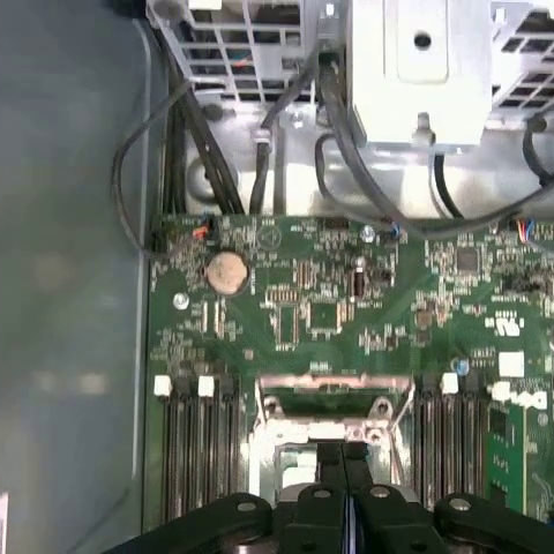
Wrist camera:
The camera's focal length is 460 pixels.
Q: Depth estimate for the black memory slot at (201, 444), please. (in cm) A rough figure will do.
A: 22 centimeters
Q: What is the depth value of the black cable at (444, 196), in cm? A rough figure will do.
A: 24 centimeters
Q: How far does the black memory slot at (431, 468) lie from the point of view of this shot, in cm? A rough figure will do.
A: 23 centimeters
